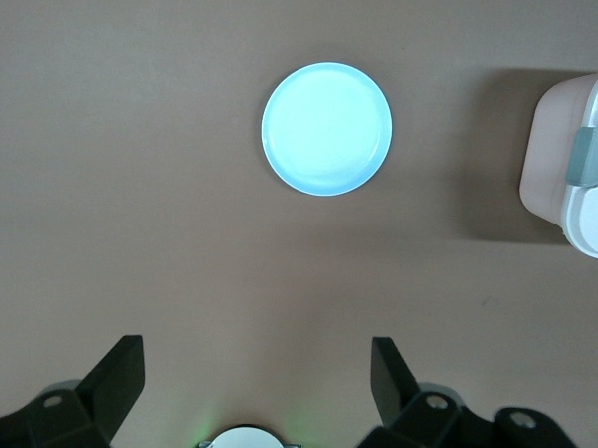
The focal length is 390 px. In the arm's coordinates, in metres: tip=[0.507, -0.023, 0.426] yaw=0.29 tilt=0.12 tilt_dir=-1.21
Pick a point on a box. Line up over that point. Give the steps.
Box: pixel (568, 169)
Spot straight below the gripper: (272, 195)
Gap right in the image ~ 0.340 m
Gap up in the image ~ 0.048 m
Image right, in the arm's axes = (cos(yaw), sin(yaw)) = (cos(0.29), sin(0.29)) = (0.958, 0.286)
Image up, in the arm's axes = (-sin(yaw), cos(yaw)) = (-0.286, 0.958)
Move = gap right * image right + gap up * image up = 0.340 * (0.958, 0.286) + 0.048 * (-0.286, 0.958) = (0.312, 0.143) m
Goal = tip + move = (0.507, -0.023) + (0.312, 0.143) = (0.819, 0.120) m
Distance to move = sqrt(0.312**2 + 0.143**2) = 0.343 m
Already lined up (within 0.02 m)? 0.343 >= 0.02, so no
